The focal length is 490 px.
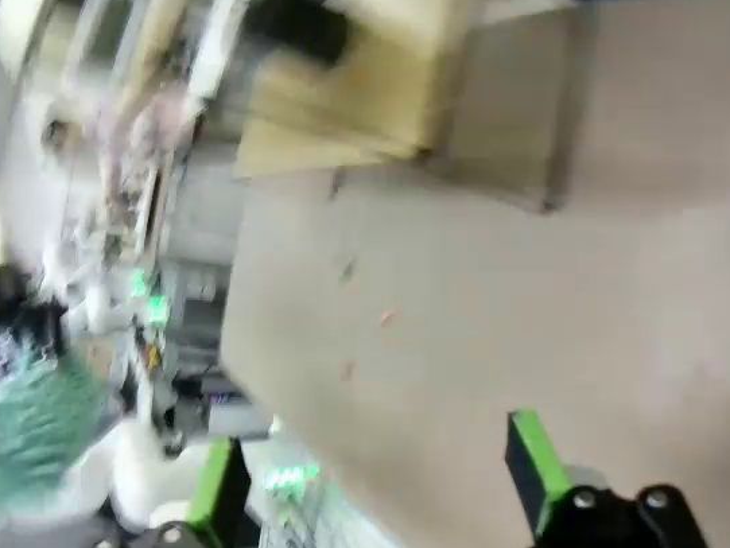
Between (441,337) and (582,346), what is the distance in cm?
16.8

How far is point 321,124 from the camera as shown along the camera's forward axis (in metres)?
0.435

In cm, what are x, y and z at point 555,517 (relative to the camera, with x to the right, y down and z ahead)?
(4.3, 5.5, 9.4)

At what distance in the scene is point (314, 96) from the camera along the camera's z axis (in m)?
0.462

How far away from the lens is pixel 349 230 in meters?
0.679

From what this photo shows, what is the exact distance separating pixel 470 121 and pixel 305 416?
0.482 metres

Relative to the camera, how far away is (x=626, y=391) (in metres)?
0.319

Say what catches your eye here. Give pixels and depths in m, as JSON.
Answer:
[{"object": "blurred shelf", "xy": [375, 97], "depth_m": 0.366}]

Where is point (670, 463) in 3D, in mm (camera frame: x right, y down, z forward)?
(216, 132, 277)

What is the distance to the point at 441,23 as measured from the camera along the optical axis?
0.309m

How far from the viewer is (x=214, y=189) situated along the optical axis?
9.023 ft

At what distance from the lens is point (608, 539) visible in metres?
0.085

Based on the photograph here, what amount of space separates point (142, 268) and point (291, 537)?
65.94 inches

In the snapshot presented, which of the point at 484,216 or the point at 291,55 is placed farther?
the point at 484,216

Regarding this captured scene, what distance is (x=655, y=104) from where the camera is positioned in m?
0.324

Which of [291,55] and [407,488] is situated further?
[407,488]

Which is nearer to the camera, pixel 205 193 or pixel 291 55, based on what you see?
pixel 291 55

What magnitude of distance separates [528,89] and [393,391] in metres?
0.359
